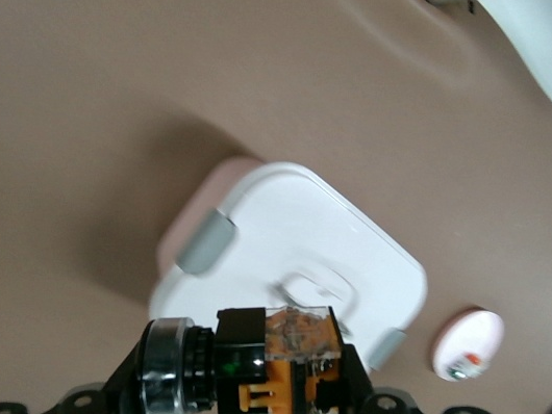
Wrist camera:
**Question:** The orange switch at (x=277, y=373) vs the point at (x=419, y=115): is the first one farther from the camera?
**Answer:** No.

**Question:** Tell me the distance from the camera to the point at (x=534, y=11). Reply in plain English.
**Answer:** It's about 64.1 cm away.

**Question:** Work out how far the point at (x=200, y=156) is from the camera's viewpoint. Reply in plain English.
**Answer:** Depth: 51.1 cm.

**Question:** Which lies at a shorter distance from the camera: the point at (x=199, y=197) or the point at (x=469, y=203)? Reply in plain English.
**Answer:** That would be the point at (x=199, y=197).

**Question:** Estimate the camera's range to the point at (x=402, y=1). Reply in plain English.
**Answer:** 54.3 cm, roughly.

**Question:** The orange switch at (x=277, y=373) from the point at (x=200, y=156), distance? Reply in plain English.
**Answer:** About 41.6 cm.

